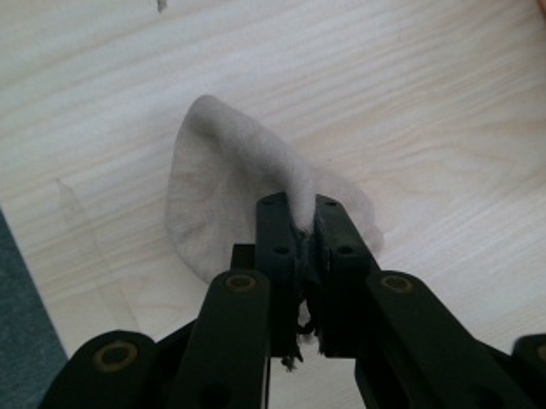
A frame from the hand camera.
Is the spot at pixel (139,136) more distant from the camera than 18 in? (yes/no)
no
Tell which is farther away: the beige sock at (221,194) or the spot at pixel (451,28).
the spot at pixel (451,28)
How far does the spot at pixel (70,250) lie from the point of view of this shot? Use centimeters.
18.0 cm
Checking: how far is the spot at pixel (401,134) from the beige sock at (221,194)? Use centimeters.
10.0 cm
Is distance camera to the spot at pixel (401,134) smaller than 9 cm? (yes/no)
no
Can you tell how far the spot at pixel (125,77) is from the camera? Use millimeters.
184 mm
